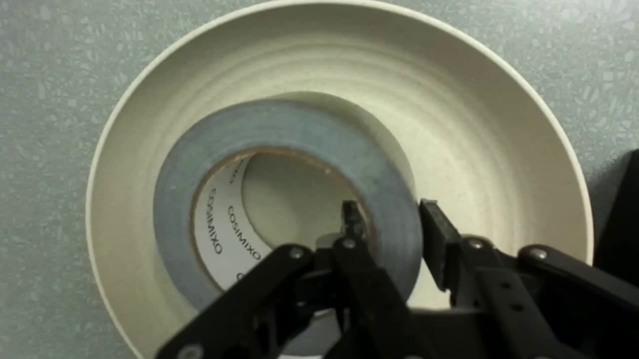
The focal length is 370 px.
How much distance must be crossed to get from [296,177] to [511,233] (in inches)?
4.65

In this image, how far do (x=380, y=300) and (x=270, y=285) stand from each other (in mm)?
31

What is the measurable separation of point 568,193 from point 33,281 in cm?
33.4

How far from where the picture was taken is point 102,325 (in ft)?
0.860

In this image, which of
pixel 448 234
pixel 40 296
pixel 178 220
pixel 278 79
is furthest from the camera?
pixel 40 296

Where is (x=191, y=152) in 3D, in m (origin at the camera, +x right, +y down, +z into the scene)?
(-0.055, -0.012, 0.155)

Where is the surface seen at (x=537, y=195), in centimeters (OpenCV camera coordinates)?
(10.3, 0.7, 17.4)

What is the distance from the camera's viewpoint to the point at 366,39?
0.548ft

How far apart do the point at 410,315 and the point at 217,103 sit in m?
0.147

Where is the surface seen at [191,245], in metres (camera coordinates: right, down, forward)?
(-0.058, 0.029, 0.165)

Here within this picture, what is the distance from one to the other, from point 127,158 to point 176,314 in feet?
0.345

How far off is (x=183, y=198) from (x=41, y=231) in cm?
15.6

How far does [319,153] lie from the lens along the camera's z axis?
145 mm

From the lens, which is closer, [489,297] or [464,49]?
[489,297]

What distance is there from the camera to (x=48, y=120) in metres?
0.222

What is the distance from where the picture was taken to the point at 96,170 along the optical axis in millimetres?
186

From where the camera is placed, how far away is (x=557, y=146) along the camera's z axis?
0.505 ft

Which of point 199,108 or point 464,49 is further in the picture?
point 199,108

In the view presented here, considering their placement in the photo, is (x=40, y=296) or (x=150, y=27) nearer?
(x=150, y=27)

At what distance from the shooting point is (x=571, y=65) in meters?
0.181

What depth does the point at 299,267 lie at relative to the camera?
0.371 ft

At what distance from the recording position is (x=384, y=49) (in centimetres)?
16.9

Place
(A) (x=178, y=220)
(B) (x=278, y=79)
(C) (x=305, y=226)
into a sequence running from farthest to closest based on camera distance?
(C) (x=305, y=226), (B) (x=278, y=79), (A) (x=178, y=220)
